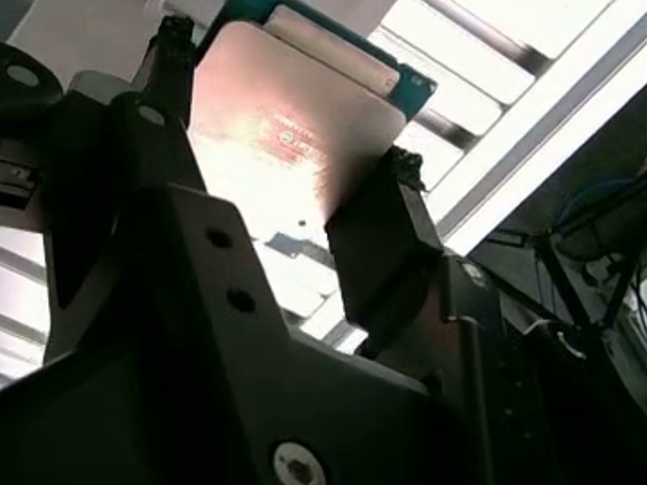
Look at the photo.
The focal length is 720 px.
- The cpu at x=290, y=123 is how far from the camera?
A) 15.7 in
B) 9.4 in
C) 26.3 in
D) 5.6 in
- D
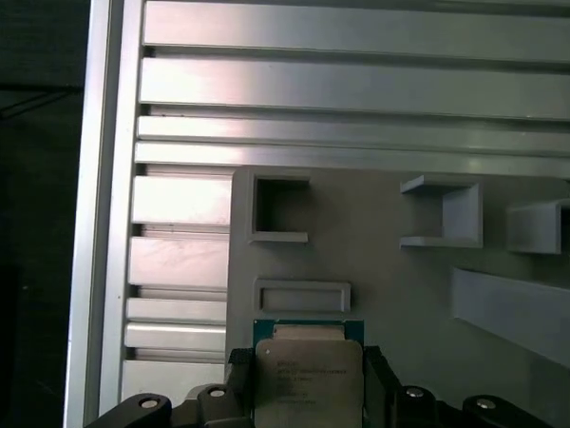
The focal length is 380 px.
- The cpu at x=308, y=383 is how far from the camera?
A) 2.5 in
B) 3.8 in
C) 1.6 in
D) 5.8 in
- D
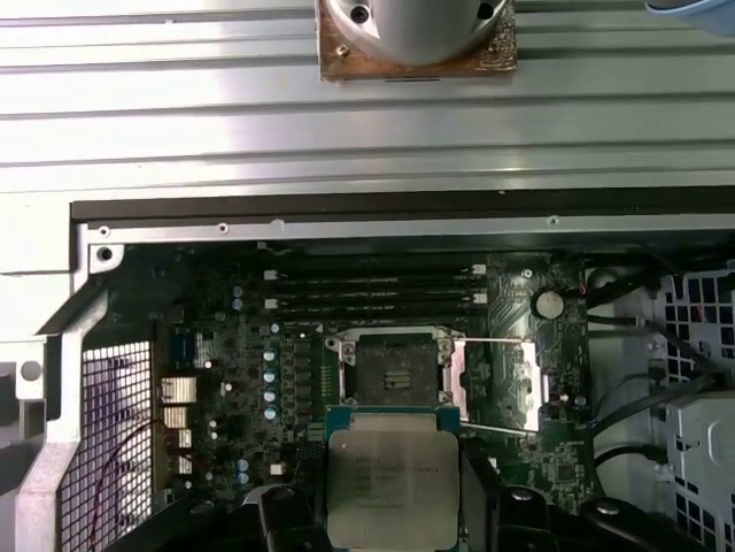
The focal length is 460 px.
- The cpu at x=392, y=474 is how far from the camera?
A) 3.2 in
B) 1.0 in
C) 1.8 in
D) 5.9 in
- D
